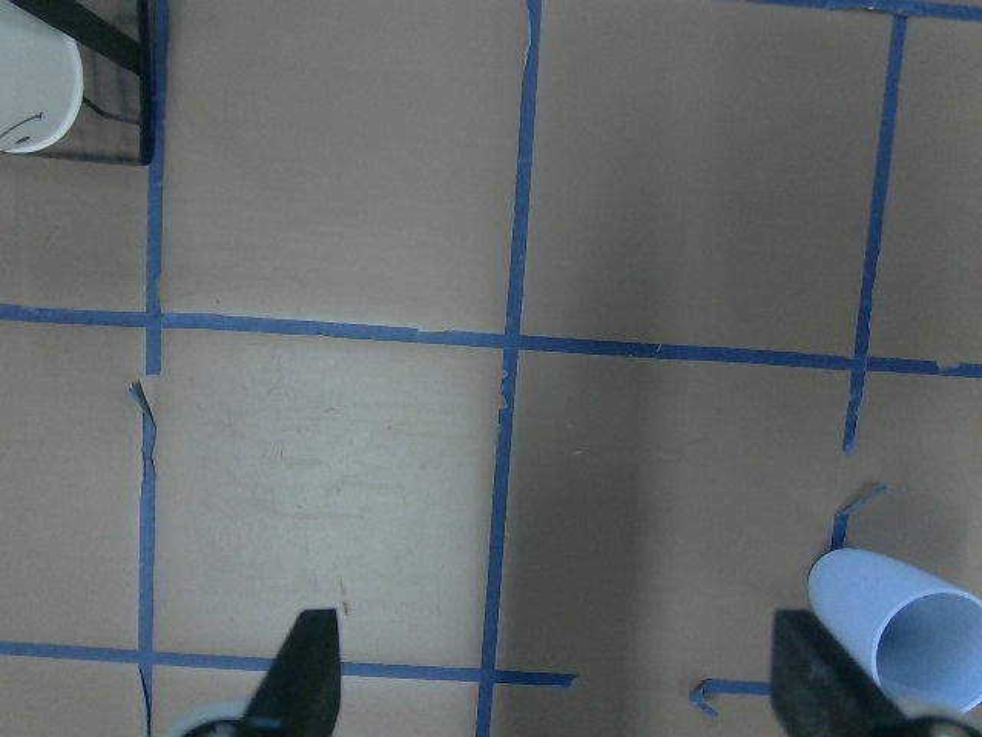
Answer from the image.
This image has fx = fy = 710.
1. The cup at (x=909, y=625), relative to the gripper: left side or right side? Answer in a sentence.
Relative to the gripper, the cup at (x=909, y=625) is on the right.
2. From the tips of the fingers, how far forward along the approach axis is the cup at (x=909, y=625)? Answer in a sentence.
The approach-axis offset between the TCP and the cup at (x=909, y=625) is 29.2 cm.
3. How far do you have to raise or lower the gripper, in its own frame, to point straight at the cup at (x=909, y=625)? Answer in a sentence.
The TCP, moving up or down in the gripper's frame to center on the cup at (x=909, y=625), needs to go 14.2 cm down.
